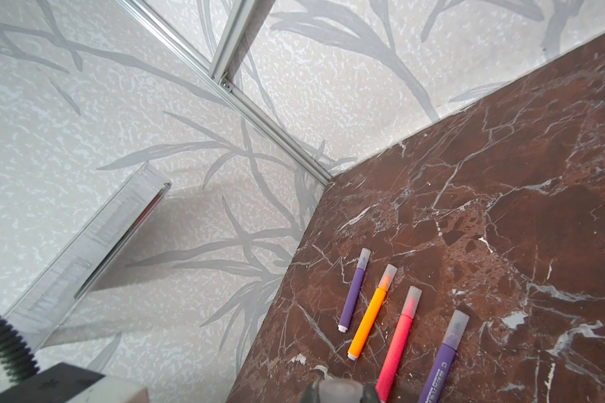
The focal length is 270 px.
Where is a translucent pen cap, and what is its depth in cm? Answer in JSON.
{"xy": [458, 321], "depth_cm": 28.6}
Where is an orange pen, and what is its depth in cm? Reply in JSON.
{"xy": [380, 294], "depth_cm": 39.5}
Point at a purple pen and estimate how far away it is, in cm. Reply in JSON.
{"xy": [437, 377], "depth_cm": 27.1}
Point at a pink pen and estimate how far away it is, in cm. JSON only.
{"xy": [412, 297], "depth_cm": 34.7}
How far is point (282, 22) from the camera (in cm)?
54.5
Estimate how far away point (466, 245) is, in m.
0.34
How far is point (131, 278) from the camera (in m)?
0.58
